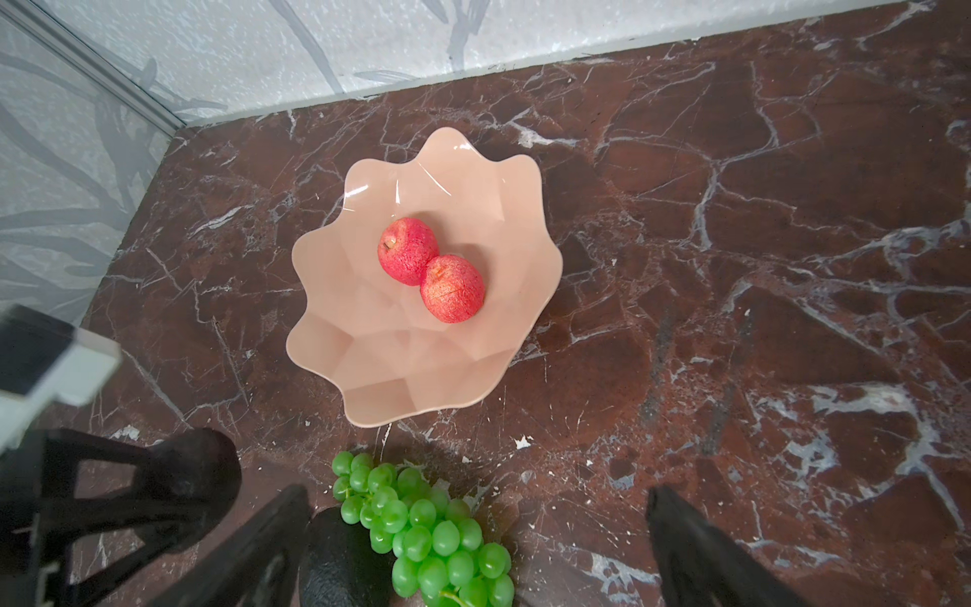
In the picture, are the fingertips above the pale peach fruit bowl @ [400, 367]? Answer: No
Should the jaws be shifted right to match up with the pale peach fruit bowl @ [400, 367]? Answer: No
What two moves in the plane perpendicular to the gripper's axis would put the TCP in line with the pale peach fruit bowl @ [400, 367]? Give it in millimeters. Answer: 71 mm left; 100 mm down
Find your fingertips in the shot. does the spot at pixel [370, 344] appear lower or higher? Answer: Higher
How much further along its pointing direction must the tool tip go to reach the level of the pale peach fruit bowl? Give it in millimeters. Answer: 193 mm
